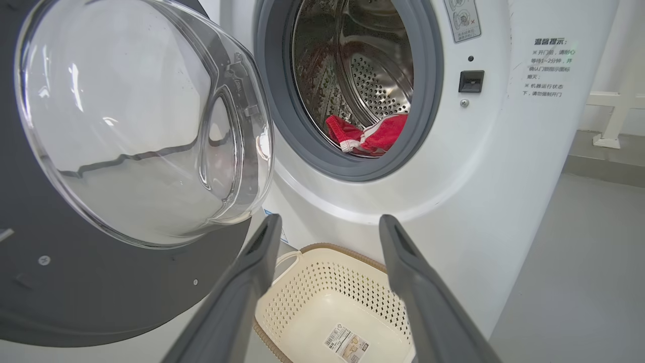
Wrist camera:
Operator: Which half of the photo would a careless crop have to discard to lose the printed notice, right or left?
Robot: Right.
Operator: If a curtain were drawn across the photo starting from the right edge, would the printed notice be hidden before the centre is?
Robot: Yes.
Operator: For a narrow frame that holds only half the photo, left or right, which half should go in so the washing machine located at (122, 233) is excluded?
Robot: Right.
